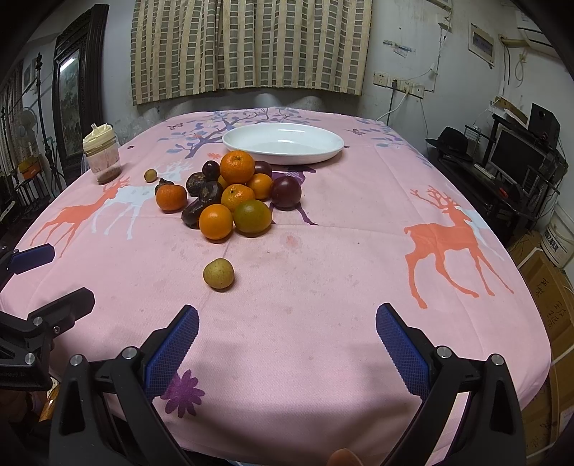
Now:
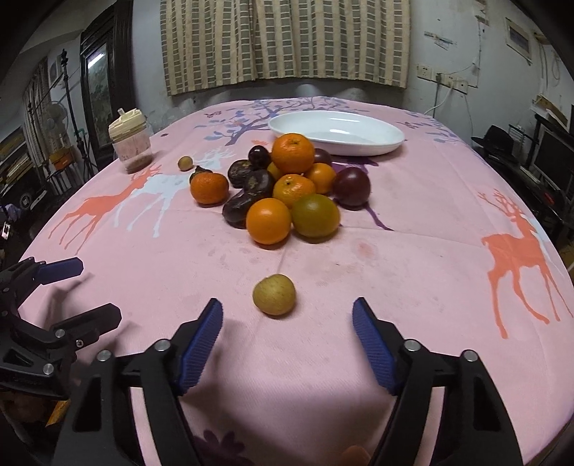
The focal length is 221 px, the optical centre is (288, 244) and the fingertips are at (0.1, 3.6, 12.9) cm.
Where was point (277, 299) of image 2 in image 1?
[219, 275]
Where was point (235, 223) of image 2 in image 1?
[191, 224]
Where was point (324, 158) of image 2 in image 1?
[264, 169]
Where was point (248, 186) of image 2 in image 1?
[202, 195]
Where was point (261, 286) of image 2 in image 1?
[208, 267]
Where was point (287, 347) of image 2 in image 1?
[227, 310]
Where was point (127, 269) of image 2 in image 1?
[106, 266]
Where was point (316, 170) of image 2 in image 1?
[256, 180]
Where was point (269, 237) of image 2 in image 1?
[216, 234]
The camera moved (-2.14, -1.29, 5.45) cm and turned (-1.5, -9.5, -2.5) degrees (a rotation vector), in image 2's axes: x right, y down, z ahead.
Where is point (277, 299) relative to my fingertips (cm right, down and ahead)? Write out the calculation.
Same point in image 1: (219, 275)
Lens distortion: small
Corrected for the turn = (219, 275) rotated by (1.5, 9.5, 2.5) degrees = (257, 266)
Shift in y = 266 - 299 = -33 px
Pixels from centre = 266 - 244 = 22 px
Depth = (focal length * move down - pixels from centre * move ahead) / shift = (221 * (-1.29) - 22 * 5.45) / (-33) = (-285.09 - 119.9) / (-33) = -404.99 / (-33) = 12.3 cm
Right of the camera = (x - centre x) * depth / focal length = (277 - 288) * 12.3 / 221 = -0.6 cm
Down from the camera = (y - centre y) * depth / focal length = (299 - 244) * 12.3 / 221 = 3.1 cm
From the fingertips = (right, down, depth) - fingertips = (-0.6, 3.1, 12.3) - (0.1, 3.6, 12.9) = (-0.7, -0.5, -0.6) cm
Would the fingertips close on that exact spot? yes
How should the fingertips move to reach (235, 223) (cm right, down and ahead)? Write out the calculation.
Same point in image 1: (191, 224)
Lens distortion: small
Corrected for the turn = (191, 224) rotated by (1.5, 9.5, 2.5) degrees = (233, 216)
Shift in y = 216 - 223 = -7 px, too small to triangulate
Estimated depth: about 20.6 cm
Right of the camera: about -5.1 cm
Down from the camera: about -2.0 cm
From the fingertips = (right, down, depth) - fingertips = (-5.1, -2.0, 20.6) - (0.1, 3.6, 12.9) = (-5.2, -5.6, 7.7) cm
Would the fingertips close on that exact spot? no
